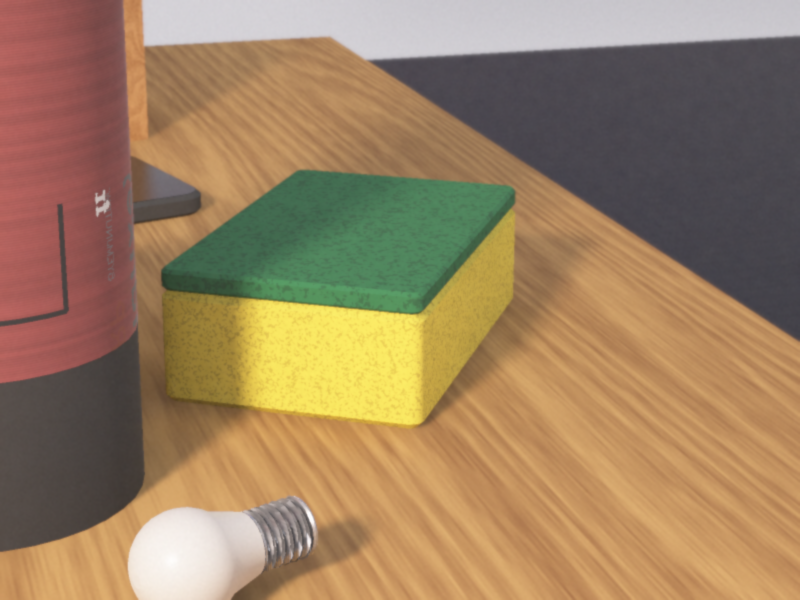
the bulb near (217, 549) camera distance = 35.3 centimeters
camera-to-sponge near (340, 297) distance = 45.0 centimeters
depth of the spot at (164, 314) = 46.7 centimeters
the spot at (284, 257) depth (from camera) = 47.3 centimeters
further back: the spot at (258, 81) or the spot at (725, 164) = the spot at (725, 164)
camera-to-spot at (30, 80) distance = 36.3 centimeters
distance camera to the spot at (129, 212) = 40.2 centimeters
